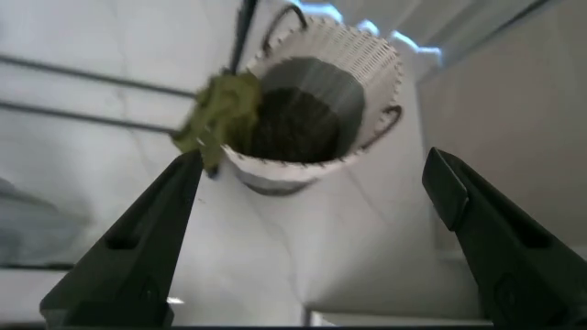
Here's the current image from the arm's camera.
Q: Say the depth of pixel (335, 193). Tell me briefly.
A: Pixel (335, 193) has a depth from the camera of 111.2 cm.
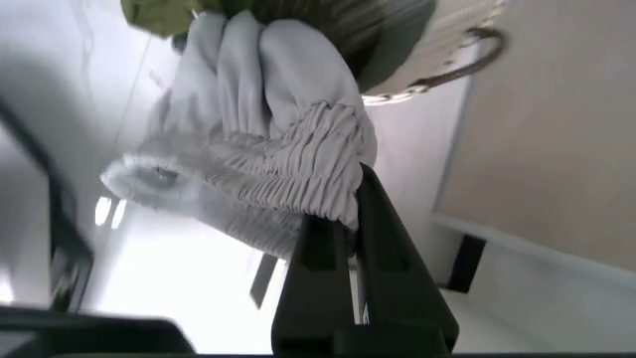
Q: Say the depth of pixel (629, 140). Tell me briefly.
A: Pixel (629, 140) has a depth from the camera of 75.6 cm.
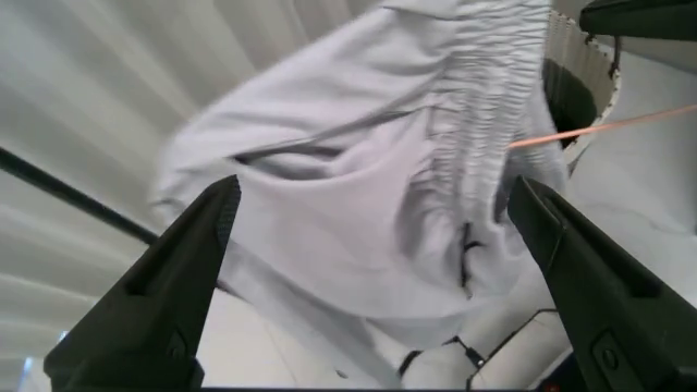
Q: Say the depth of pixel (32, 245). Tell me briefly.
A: Pixel (32, 245) has a depth from the camera of 116.4 cm.
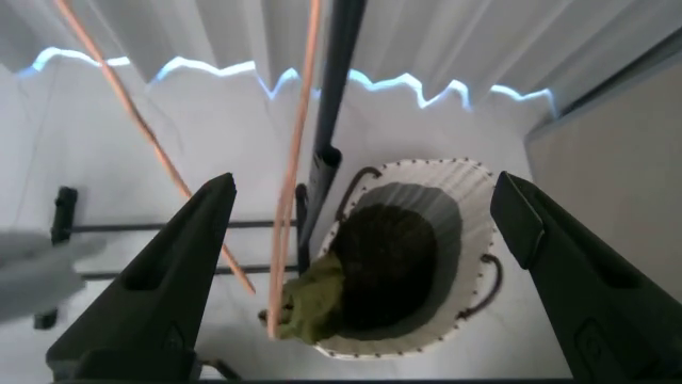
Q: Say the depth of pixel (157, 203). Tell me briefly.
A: Pixel (157, 203) has a depth from the camera of 109.1 cm.
